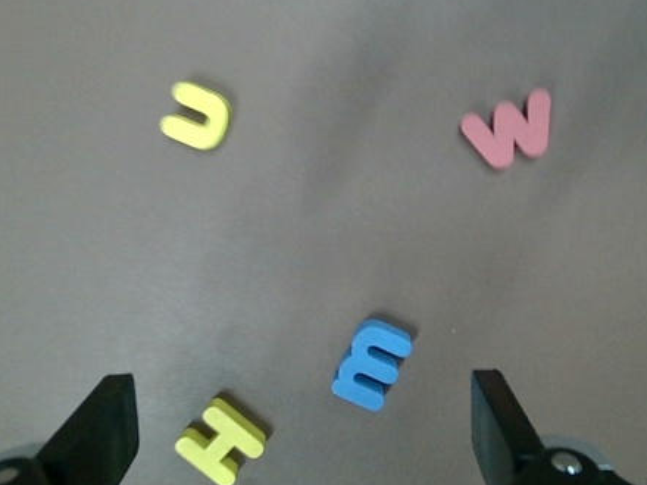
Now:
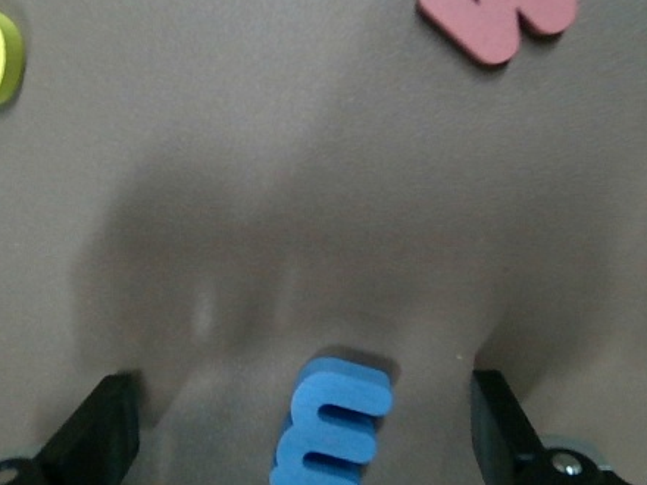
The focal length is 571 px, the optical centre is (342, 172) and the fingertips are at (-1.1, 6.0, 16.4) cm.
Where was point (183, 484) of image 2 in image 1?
[275, 380]
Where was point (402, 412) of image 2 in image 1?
[415, 358]
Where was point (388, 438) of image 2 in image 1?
[405, 372]
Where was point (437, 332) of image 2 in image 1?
[443, 313]
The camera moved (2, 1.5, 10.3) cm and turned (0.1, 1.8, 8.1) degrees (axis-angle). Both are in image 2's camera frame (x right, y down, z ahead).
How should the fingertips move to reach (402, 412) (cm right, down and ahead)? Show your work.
Match in image 1: (415, 358)
Lens distortion: small
Corrected for the turn = (415, 358) rotated by (-0.1, -1.8, -8.1) degrees = (422, 347)
Parallax in y = 347 - 412 = -65 px
Pixels from centre = 347 - 172 = 175 px
Depth = (focal length · move down - pixels from centre · move ahead) / parallax = (571 · 1.5 - 175 · 10.3) / (-65) = (856.5 - 1802.5) / (-65) = -946 / (-65) = 14.6 cm
Right of the camera = (x - centre x) · depth / focal length = (402 - 342) · 14.6 / 571 = 1.5 cm
Down from the camera = (y - centre y) · depth / focal length = (412 - 172) · 14.6 / 571 = 6.1 cm
From the fingertips = (right, down, depth) - fingertips = (1.5, 6.1, 14.6) - (-1.1, 6.0, 16.4) = (2.6, 0.1, -1.8) cm
Is that point where the fingertips would close? maybe
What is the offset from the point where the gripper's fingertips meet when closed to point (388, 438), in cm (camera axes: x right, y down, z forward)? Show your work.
Match in image 1: (405, 372)
Lens distortion: small
Corrected for the turn = (405, 372) rotated by (-0.1, -1.8, -8.1) degrees = (414, 363)
Parallax in y = 363 - 438 = -75 px
Pixels from centre = 363 - 172 = 191 px
Depth = (focal length · move down - pixels from centre · move ahead) / parallax = (571 · 1.5 - 191 · 10.3) / (-75) = (856.5 - 1967.3) / (-75) = -1110.8 / (-75) = 14.8 cm
Right of the camera = (x - centre x) · depth / focal length = (388 - 342) · 14.8 / 571 = 1.2 cm
Down from the camera = (y - centre y) · depth / focal length = (438 - 172) · 14.8 / 571 = 6.9 cm
From the fingertips = (right, down, depth) - fingertips = (1.2, 6.9, 14.8) - (-1.1, 6.0, 16.4) = (2.3, 0.9, -1.6) cm
Is that point where the fingertips would close? maybe
